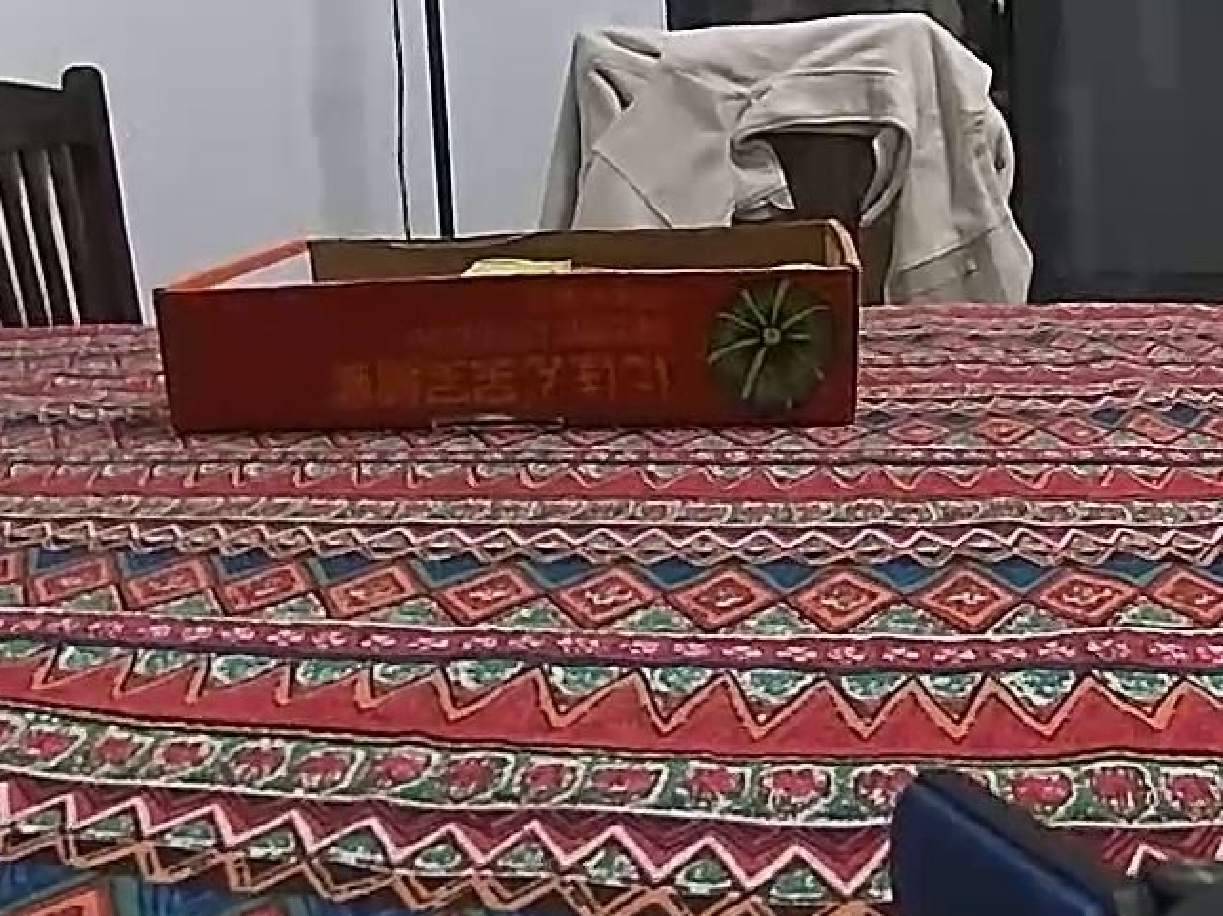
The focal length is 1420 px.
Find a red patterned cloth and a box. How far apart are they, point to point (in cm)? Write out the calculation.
Red patterned cloth: at (435, 795), depth ~ 30.2 cm
Box: at (658, 330), depth ~ 60.9 cm
Gap in the image plane ~ 15.8 cm
Depth gap = 60.9 - 30.2 = 30.7 cm
Total distance = sqrt(gap in the image plane**2 + depth gap**2) = sqrt(15.8**2 + 30.7**2) = 34.5 cm
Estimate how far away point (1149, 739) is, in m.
0.288
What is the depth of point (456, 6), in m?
2.191
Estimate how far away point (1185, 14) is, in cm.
204.0
